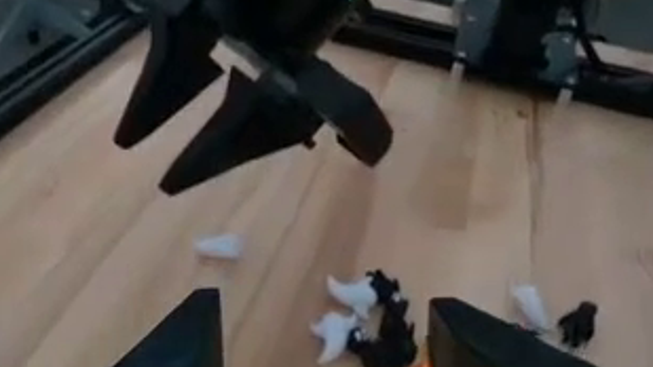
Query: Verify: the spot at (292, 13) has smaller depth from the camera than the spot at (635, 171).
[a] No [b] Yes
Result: [b]
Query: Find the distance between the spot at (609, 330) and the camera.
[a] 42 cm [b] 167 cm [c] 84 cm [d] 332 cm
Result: [a]
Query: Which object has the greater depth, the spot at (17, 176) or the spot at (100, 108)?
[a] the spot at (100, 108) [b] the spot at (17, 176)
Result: [a]
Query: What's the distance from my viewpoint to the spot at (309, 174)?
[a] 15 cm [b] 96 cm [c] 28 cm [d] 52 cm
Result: [d]
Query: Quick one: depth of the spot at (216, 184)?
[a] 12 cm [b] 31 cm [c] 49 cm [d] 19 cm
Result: [c]
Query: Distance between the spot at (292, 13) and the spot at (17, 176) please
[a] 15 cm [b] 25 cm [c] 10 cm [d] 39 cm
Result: [b]
